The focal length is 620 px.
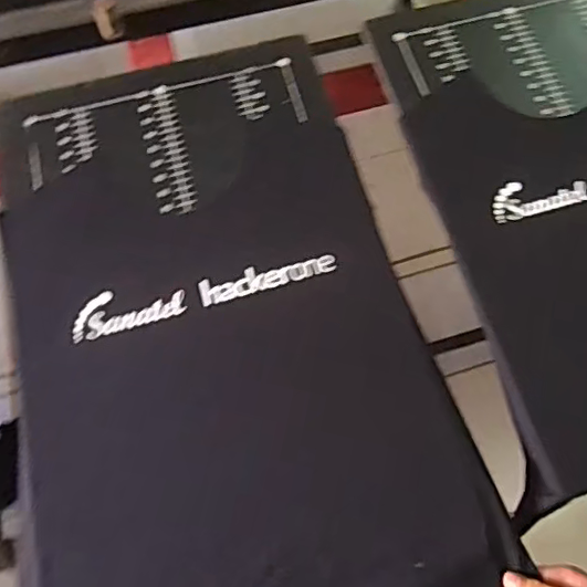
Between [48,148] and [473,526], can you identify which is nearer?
[473,526]

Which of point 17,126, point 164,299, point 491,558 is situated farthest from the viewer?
point 17,126

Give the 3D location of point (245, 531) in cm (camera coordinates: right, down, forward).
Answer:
(-4.4, 21.9, 63.4)

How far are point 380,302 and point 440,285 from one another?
6.7cm

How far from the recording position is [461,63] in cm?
77.5

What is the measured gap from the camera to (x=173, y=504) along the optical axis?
639 millimetres

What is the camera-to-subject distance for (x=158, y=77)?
30.16 inches

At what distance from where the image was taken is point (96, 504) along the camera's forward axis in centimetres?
62.9

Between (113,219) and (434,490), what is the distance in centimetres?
44.2

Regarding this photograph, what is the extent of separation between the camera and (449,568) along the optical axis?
0.59 metres

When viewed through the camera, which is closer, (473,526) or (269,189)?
(473,526)

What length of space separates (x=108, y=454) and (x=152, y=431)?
0.04m

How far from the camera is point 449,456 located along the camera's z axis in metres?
0.63

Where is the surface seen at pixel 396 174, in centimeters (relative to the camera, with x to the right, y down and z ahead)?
(12.4, -14.6, 72.8)

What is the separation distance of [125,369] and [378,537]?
0.30 meters

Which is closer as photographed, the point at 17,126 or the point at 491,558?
the point at 491,558

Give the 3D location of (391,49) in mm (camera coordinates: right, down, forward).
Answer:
(132, -327, 783)

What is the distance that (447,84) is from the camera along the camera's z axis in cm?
76.9

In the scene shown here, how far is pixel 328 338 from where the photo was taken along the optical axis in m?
0.68

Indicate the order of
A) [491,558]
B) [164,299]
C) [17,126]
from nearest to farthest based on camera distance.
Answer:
[491,558]
[164,299]
[17,126]

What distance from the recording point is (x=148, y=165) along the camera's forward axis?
728mm

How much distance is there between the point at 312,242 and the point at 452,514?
305 mm

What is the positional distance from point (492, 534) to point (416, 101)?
19.32 inches
